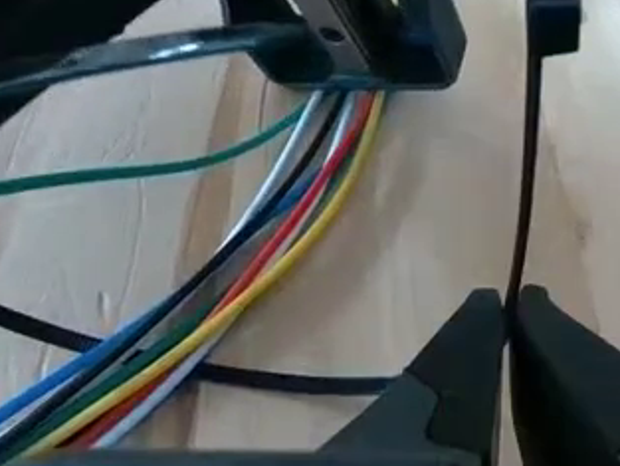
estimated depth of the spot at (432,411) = 6 centimeters.
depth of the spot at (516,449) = 14 centimeters.
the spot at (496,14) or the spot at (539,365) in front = The spot at (539,365).
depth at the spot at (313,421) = 14 centimeters.
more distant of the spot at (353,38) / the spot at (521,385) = The spot at (353,38).
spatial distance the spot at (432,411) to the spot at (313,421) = 7 centimeters.
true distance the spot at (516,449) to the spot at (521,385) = 6 centimeters.
